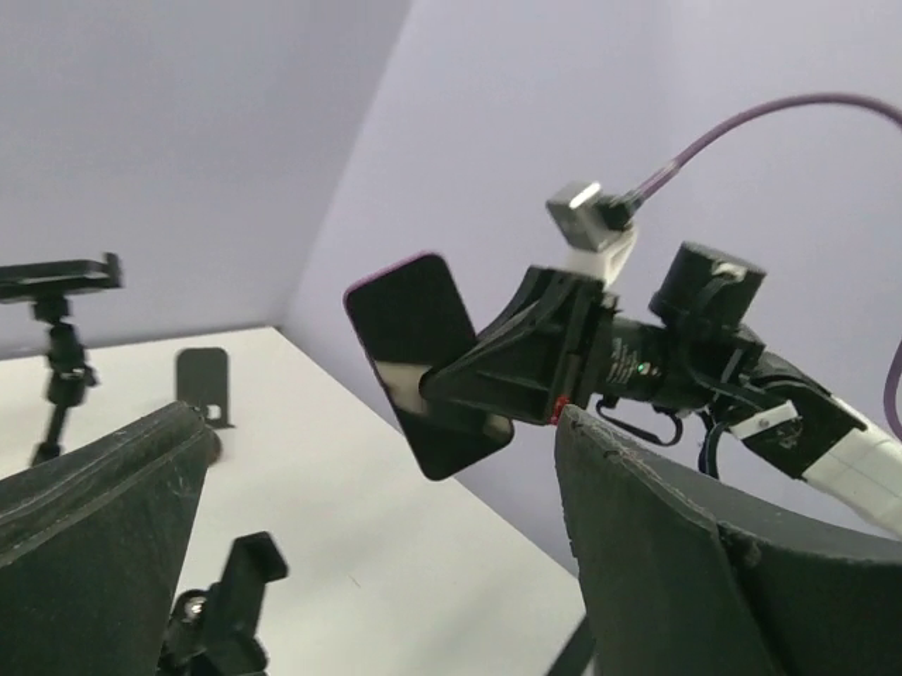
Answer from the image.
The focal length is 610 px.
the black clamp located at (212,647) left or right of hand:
left
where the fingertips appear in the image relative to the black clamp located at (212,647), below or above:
above
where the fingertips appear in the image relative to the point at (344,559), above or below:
above
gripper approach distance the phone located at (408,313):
18.0 centimetres
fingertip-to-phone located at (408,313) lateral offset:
right 0.9 centimetres
